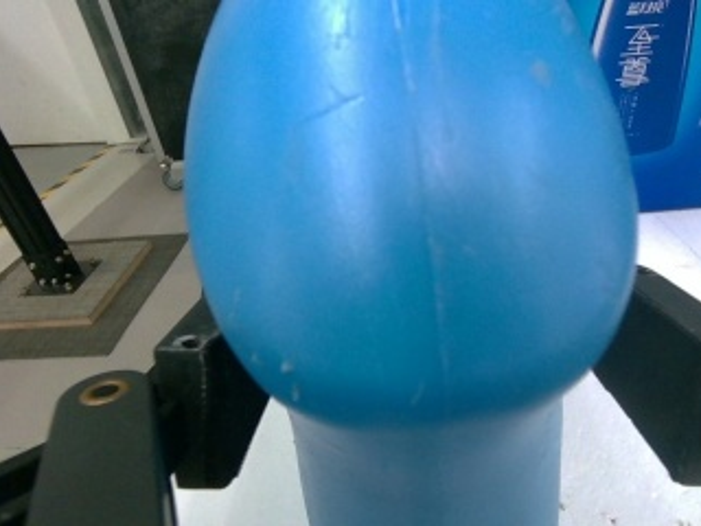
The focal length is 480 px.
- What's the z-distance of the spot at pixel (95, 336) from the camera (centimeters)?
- Estimated at 140 centimeters.
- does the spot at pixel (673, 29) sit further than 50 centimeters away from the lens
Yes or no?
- no
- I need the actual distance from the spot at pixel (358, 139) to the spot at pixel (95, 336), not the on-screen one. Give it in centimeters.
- ~155 centimeters
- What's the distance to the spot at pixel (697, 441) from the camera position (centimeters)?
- 7 centimeters or so.
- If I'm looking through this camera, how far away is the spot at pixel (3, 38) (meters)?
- Close to 2.66 meters.
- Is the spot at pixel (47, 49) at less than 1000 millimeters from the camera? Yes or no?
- no
